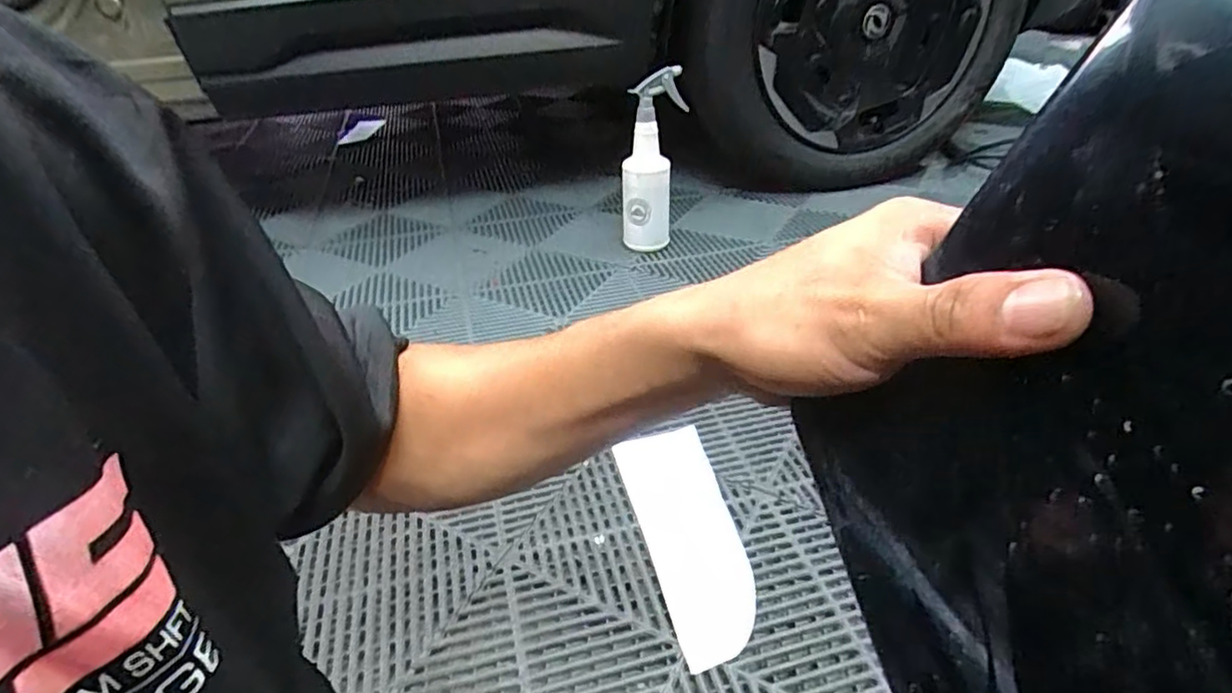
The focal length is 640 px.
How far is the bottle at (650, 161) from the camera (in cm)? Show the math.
Opposite edges: (660, 69), (645, 253)
Actual span ≈ 33.4 cm
Span in pixels = √((660 − 645)² + (253 − 69)²) = 185 px
Depth = focal length × actual span / span in pixels = 640 × 33.4 / 185 = 115.5 cm
